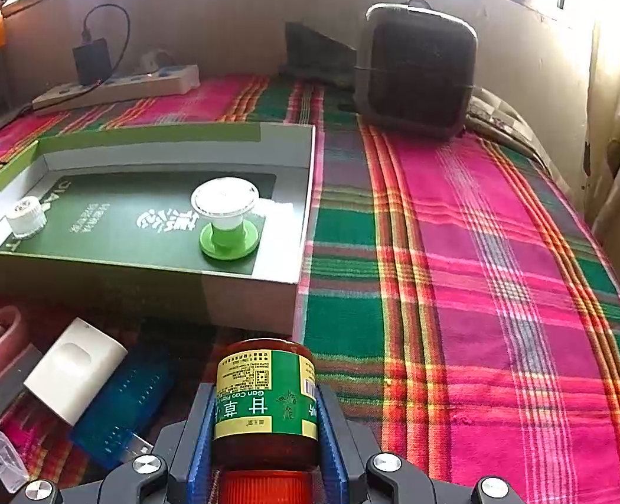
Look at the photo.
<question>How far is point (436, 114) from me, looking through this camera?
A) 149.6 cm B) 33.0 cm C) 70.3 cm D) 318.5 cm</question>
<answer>B) 33.0 cm</answer>
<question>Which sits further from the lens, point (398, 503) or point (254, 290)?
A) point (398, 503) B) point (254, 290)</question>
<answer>B) point (254, 290)</answer>
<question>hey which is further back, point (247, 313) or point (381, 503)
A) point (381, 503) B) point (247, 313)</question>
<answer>B) point (247, 313)</answer>
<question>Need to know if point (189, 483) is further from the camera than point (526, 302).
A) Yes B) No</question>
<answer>B) No</answer>
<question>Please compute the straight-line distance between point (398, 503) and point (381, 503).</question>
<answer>0.6 cm</answer>
